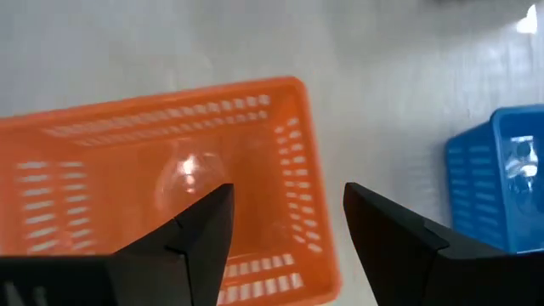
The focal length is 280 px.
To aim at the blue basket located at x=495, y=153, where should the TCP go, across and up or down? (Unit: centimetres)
right by 11.0 and up by 0.4

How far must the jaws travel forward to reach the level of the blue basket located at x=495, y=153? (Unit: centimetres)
4.3

